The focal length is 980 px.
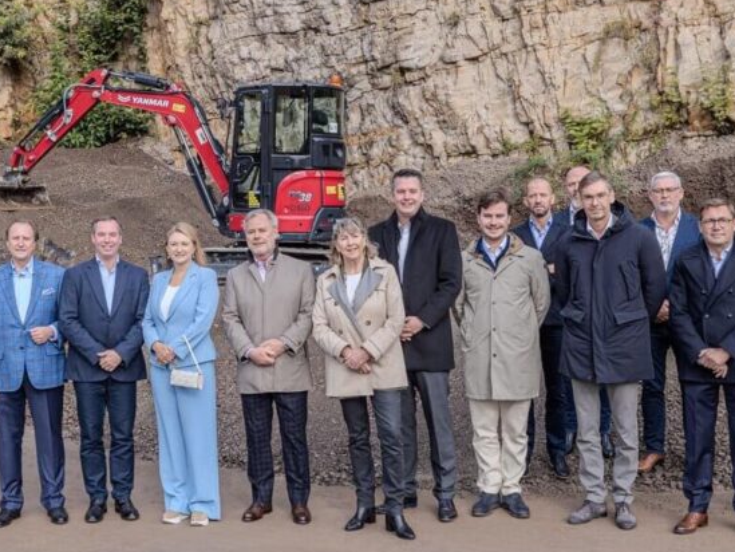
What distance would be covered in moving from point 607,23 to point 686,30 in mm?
1303

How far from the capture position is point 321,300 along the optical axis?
559 cm

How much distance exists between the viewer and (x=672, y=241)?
6330 millimetres

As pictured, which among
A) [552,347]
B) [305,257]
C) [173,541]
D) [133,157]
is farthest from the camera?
[133,157]

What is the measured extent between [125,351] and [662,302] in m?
3.08

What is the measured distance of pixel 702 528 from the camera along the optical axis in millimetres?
5512

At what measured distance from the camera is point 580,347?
18.4 ft

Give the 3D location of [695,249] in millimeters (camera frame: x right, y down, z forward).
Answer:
(1821, -147, 5619)

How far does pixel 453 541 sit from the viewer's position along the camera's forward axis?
5.33m

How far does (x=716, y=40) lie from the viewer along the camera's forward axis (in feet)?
53.0

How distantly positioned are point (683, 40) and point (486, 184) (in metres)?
3.89

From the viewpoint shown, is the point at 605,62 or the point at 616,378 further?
the point at 605,62

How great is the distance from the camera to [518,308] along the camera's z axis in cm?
577

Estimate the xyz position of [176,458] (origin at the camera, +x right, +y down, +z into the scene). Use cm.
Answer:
(-112, 107, 568)

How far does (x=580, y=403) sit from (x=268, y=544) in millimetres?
1946

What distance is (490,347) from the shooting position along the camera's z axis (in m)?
5.74

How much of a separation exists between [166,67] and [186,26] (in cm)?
121

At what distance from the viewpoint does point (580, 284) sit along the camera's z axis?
5.66 m

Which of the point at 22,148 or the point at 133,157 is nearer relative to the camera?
the point at 22,148

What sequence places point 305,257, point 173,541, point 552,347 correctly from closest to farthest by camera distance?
point 173,541, point 552,347, point 305,257

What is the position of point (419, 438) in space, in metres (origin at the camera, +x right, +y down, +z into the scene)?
(0.39, 1.23, 7.47)

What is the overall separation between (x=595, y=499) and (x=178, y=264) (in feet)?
8.93

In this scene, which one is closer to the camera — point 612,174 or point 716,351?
point 716,351
